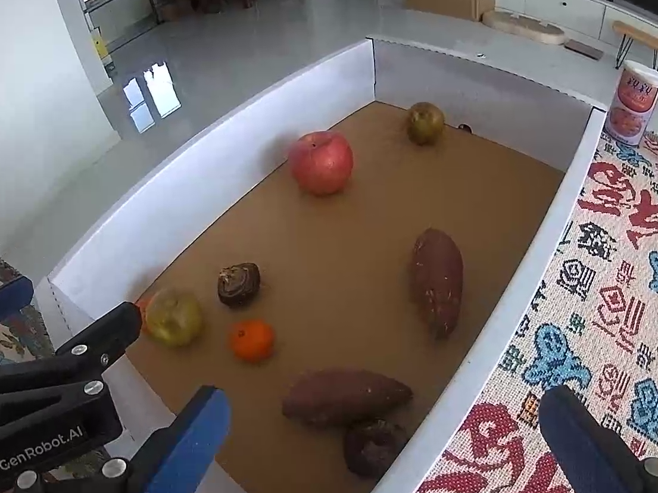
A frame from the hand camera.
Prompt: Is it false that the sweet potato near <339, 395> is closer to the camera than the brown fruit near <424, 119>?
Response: no

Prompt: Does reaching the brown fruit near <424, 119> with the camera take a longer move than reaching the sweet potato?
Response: yes

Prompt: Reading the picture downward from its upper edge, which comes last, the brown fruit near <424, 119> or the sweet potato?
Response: the sweet potato

